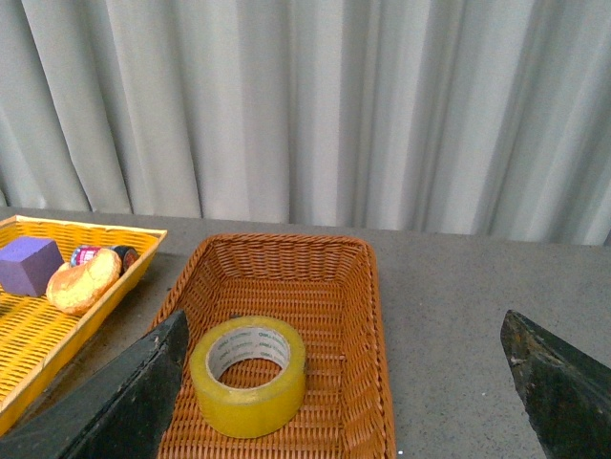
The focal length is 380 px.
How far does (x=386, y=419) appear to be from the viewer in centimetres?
30.6

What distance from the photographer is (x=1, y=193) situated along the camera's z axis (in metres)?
0.772

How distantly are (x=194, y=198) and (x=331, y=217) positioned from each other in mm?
264

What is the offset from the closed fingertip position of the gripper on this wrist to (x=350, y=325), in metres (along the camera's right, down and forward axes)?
(0.044, 0.085, 0.346)

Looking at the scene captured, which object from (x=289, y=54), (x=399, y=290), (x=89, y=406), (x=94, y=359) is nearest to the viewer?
(x=89, y=406)

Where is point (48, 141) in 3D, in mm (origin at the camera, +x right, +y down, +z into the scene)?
(-460, -166, 671)

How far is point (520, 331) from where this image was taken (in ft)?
0.301

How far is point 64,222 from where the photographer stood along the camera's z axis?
599mm

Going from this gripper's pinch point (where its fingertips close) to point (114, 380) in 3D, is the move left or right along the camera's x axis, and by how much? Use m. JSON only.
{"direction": "left", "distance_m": 0.044}

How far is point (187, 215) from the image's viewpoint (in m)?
0.742

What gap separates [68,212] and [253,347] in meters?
0.565

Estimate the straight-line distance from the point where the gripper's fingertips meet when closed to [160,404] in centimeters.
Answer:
4.6

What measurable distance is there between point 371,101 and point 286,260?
0.308 metres

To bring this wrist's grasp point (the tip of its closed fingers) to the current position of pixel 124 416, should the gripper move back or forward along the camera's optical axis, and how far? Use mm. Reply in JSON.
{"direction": "back", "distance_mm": 30}

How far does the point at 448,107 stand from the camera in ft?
2.072

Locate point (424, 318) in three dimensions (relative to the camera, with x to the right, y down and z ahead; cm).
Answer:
(15.4, 11.1, 49.6)

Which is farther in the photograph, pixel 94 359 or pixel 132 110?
pixel 132 110

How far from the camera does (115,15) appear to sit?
1.784 feet

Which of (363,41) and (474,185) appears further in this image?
(474,185)

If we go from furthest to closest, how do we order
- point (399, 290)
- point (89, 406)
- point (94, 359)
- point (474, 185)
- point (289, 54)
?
point (474, 185)
point (289, 54)
point (399, 290)
point (94, 359)
point (89, 406)

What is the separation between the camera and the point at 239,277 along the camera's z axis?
55.4 cm

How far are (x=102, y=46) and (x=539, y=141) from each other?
72.8cm

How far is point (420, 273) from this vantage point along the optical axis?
0.582 metres

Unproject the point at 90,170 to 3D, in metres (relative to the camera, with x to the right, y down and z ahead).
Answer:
(-0.395, -0.116, 0.690)

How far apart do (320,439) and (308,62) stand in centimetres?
51.9

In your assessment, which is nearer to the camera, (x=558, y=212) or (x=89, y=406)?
(x=89, y=406)

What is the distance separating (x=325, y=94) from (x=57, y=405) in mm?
600
